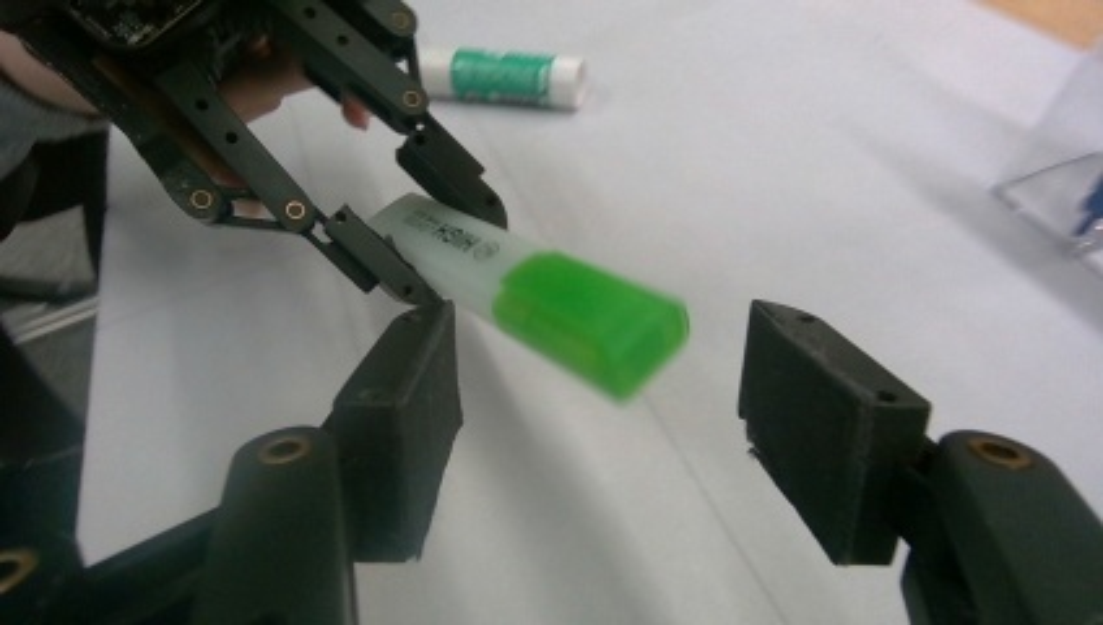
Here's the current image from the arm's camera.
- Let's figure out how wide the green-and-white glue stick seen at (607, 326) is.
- approx. 2.4 centimetres
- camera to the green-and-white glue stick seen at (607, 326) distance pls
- approx. 11.7 centimetres
